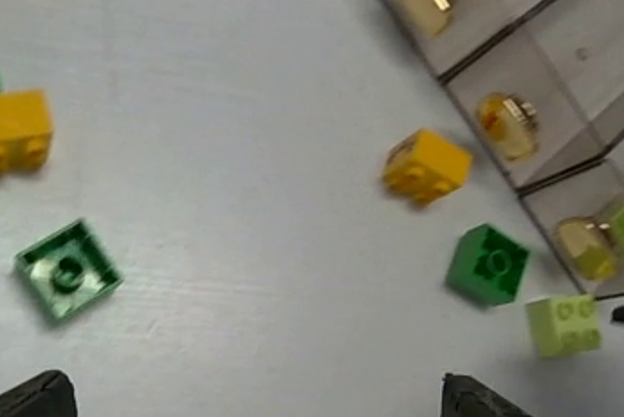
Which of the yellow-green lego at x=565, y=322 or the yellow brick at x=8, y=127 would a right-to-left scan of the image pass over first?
the yellow-green lego
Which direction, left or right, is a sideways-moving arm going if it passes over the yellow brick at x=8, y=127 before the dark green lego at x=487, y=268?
right
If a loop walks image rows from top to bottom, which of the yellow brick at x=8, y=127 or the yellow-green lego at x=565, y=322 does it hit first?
the yellow brick
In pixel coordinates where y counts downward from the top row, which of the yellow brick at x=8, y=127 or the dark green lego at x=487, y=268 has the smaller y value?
the yellow brick
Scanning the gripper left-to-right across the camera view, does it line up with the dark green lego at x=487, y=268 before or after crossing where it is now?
after
